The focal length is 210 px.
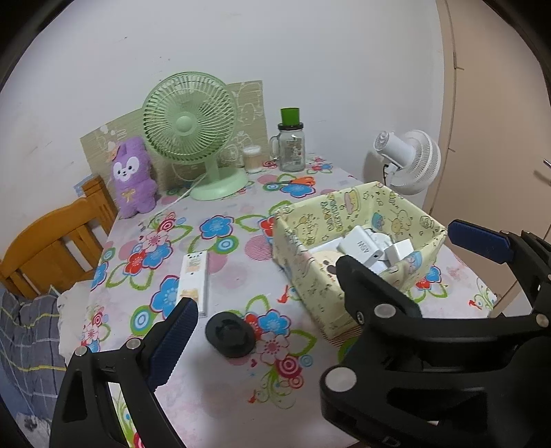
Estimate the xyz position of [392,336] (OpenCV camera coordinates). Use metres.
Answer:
(0.033, 0.028, 0.051)

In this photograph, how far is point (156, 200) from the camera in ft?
1.839

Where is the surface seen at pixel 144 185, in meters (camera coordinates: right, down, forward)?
(-0.367, -0.153, 0.482)

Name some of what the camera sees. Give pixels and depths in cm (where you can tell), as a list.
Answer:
- white fan (410, 162): 66.5 cm
- black round cap (231, 336): 23.7 cm
- green desk fan (189, 124): 34.9 cm
- slim white carton (195, 279): 30.0 cm
- wooden chair (52, 241)
- yellow cartoon-print fabric basket (358, 207): 32.8 cm

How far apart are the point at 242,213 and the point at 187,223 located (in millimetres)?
130

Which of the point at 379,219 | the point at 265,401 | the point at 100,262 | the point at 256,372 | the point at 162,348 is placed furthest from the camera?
the point at 100,262

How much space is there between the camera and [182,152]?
15.53 inches

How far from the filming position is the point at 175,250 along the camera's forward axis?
0.383m

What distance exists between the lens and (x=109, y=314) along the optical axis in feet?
0.889

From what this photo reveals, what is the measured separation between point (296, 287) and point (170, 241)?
0.290 metres

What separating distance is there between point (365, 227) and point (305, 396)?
0.965 feet

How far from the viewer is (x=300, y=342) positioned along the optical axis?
0.237 metres

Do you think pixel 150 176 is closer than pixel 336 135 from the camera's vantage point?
Yes

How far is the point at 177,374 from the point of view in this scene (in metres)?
0.207

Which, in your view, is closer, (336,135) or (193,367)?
(193,367)

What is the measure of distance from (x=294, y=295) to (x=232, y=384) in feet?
0.482

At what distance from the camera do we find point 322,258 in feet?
1.024

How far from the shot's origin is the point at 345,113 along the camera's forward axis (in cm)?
67.1
